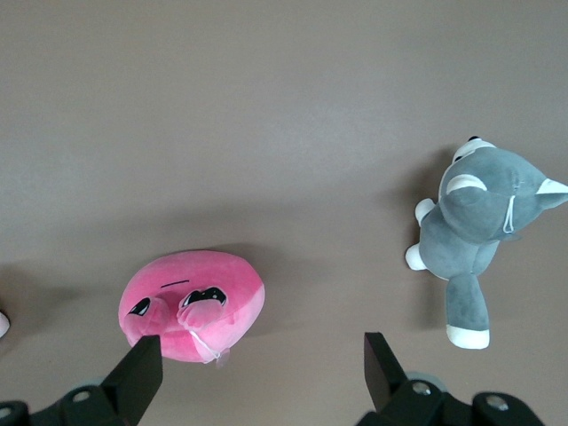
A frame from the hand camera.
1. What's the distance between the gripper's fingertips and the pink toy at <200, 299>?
~210 millimetres
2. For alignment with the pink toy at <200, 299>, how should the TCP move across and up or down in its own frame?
left 77 millimetres, down 51 millimetres
